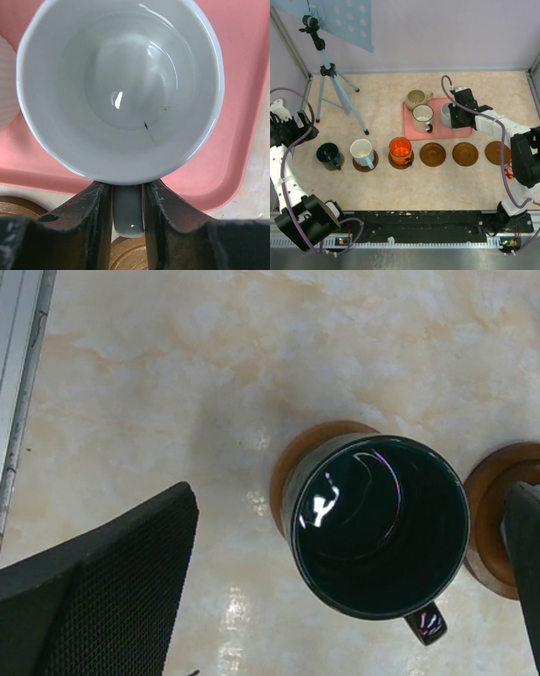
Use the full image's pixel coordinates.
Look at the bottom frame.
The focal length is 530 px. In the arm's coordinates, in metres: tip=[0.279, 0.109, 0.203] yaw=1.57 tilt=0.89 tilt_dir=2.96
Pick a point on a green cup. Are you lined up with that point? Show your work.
Green cup: pixel (379, 526)
Spot straight below the gripper: (296, 468)
Error right in the picture ≈ 0.059 m
Error up in the picture ≈ -0.042 m
Picture right, in the arm's axes = (cos(yaw), sin(yaw)) = (cos(1.57), sin(1.57)) = (0.001, 1.000)
Picture up, in the arm's axes = (-sin(yaw), cos(yaw)) = (-1.000, 0.001)
Move = error right * picture right + error up * picture up = 0.059 * (0.001, 1.000) + (-0.042) * (-1.000, 0.001) = (0.042, 0.059) m
Target = tip + move = (0.279, 0.109) + (0.042, 0.059) = (0.321, 0.168) m
Length of the move = sqrt(0.042^2 + 0.059^2) = 0.072 m
Lined up (within 0.02 m)? 0.072 >= 0.02, so no
